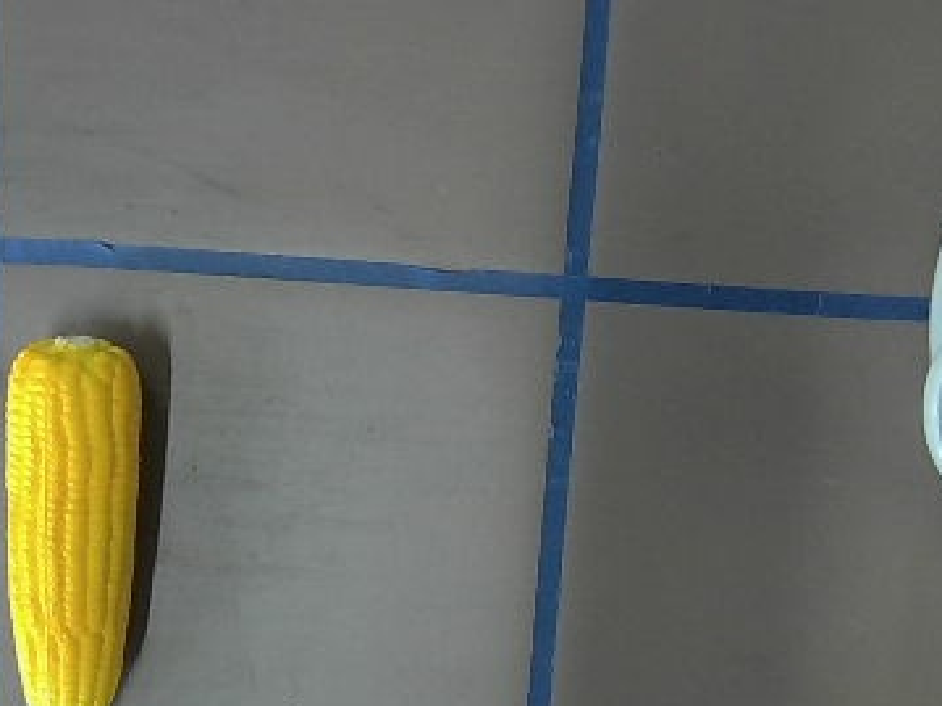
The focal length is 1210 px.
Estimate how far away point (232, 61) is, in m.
0.476
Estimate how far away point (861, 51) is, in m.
0.466
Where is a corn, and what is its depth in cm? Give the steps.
Location: (74, 389)
Opposite edges: (9, 553), (132, 553)
Apparent size = 132 - 9 = 123 px
Real size: about 4.6 cm
Distance from the camera = focal length * real size / apparent size = 1210 * 4.6 / 123 = 45.3 cm
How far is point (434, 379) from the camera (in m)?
0.495
